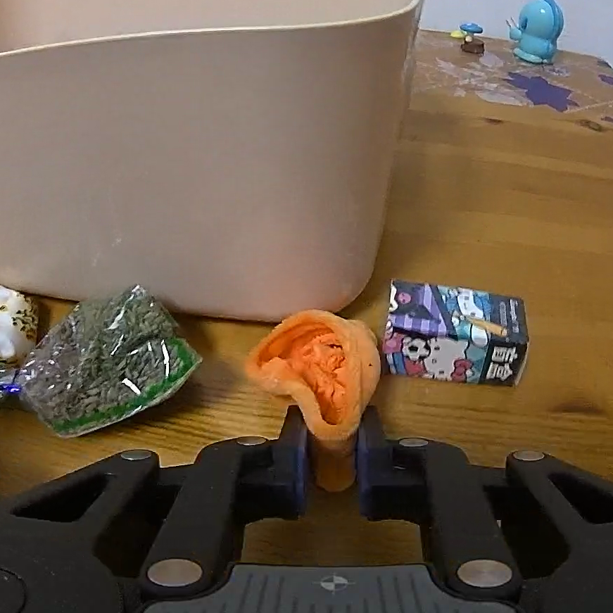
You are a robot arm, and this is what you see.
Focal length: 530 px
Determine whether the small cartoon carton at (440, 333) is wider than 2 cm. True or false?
True
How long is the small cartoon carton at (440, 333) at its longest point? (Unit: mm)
49 mm
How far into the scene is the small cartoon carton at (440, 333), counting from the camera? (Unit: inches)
6.8 in
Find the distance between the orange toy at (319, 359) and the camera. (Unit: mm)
148 mm
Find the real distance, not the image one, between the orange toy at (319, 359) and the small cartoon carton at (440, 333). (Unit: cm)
4.7 cm
